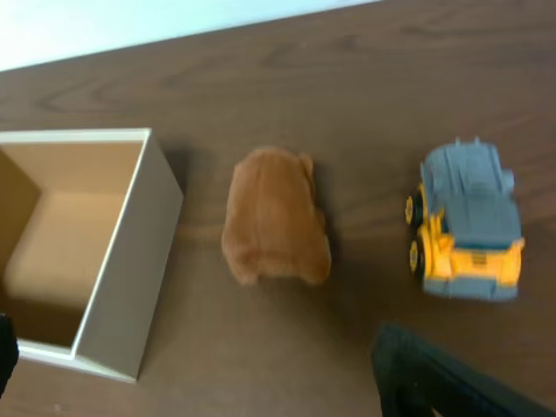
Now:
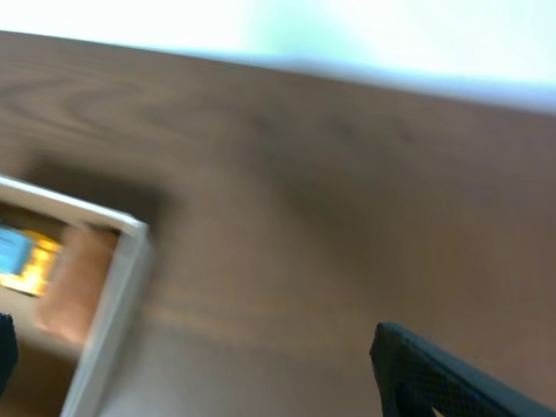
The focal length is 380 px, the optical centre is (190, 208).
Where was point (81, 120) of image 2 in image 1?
[110, 101]
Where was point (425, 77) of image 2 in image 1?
out of view
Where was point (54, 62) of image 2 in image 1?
[86, 69]
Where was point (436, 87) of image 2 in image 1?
out of view
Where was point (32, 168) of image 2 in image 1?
hidden
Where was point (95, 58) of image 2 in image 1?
[119, 58]
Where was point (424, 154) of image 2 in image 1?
[449, 45]
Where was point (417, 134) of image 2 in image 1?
[436, 32]
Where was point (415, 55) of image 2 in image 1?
out of view
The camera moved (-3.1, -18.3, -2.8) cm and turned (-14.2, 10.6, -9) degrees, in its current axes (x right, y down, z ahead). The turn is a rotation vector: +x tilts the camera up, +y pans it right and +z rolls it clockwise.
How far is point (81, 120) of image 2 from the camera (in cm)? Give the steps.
Same point in image 1: (110, 101)
Lens distortion: small
Without the rotation = (110, 101) rotated by (14.2, -10.6, 9) degrees = (48, -41)
Shift in y = -41 − 120 = -161 px
Pixels from centre = -41 − 208 = -249 px
Depth = (focal length × move down − pixels from centre × move ahead) / shift = (380 × (-18.3) − (-249) × (-2.8)) / (-161) = (-6954 − 697.2) / (-161) = -7651.2 / (-161) = 47.5 cm
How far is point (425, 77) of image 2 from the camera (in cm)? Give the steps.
Same point in image 1: out of view, so can't triangulate
Estimated depth ≈ 48.0 cm
